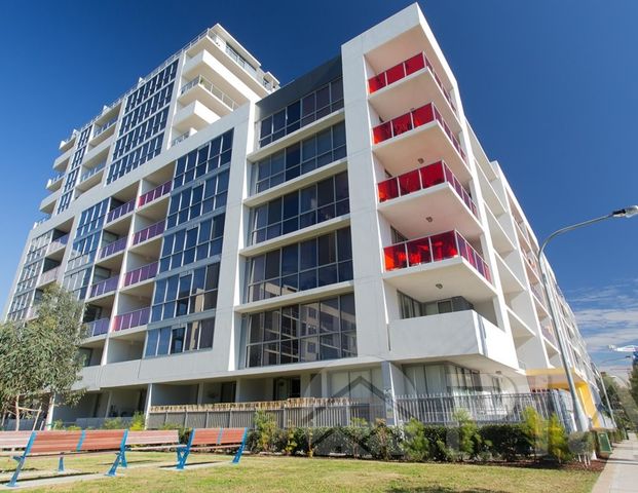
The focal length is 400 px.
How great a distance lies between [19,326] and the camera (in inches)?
969

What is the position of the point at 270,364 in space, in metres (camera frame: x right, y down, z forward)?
(-2.38, 5.80, 19.81)

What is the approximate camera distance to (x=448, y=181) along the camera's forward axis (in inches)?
708

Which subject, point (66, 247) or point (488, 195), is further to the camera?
point (66, 247)

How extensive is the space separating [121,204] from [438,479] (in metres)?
34.9

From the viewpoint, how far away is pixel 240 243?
23047 mm

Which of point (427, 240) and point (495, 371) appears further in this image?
point (495, 371)

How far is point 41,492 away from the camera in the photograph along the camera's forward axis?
6.83 m

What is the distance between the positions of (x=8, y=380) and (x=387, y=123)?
961 inches

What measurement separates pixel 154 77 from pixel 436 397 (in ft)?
133

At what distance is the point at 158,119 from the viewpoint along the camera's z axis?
36812mm

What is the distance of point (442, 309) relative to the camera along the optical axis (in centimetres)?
2002

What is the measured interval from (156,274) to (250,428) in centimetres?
1386

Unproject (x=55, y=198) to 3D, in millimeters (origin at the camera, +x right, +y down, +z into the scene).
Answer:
(-31301, -5685, 47781)

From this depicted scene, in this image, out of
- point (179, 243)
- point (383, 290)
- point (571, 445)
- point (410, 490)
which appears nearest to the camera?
point (410, 490)

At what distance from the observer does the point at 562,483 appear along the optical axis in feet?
28.8

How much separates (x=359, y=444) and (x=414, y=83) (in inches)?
678

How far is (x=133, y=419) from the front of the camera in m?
22.7

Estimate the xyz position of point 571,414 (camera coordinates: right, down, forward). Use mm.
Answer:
(10057, 6684, 15977)

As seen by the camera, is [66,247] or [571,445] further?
[66,247]

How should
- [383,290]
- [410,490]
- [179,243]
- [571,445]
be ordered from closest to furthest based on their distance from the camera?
[410,490], [571,445], [383,290], [179,243]

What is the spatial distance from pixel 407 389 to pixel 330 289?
5.37 m

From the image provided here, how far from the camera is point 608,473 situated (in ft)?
34.7
